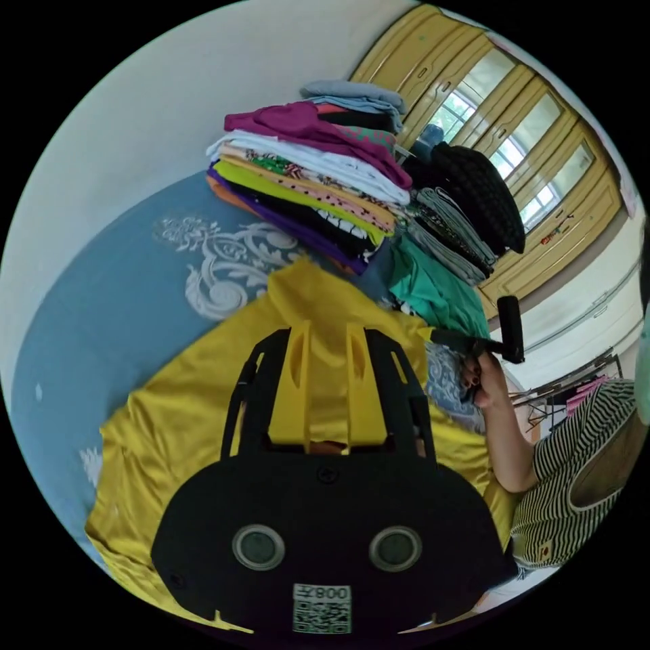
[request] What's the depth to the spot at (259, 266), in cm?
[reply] It's roughly 34.3 centimetres from the lens.
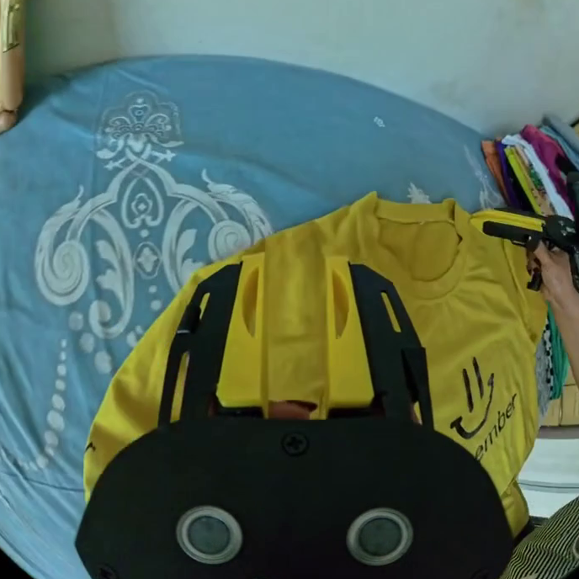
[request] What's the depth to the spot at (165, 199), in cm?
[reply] It's roughly 26.0 centimetres from the lens.
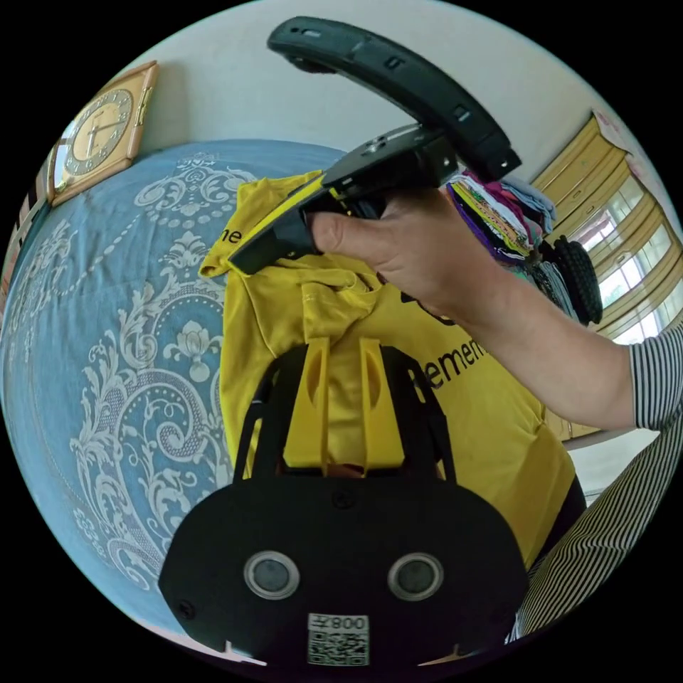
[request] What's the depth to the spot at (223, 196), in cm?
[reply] It's roughly 30.7 centimetres from the lens.
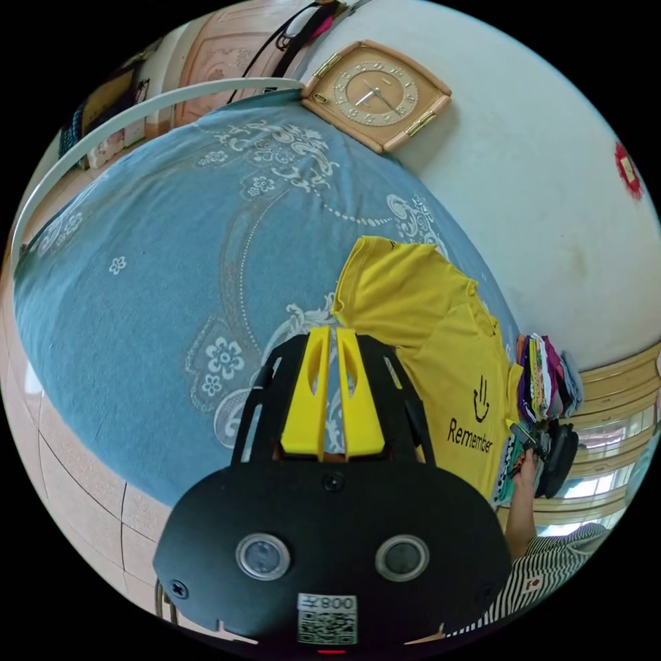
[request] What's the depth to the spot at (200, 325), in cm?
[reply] It's roughly 22.4 centimetres from the lens.
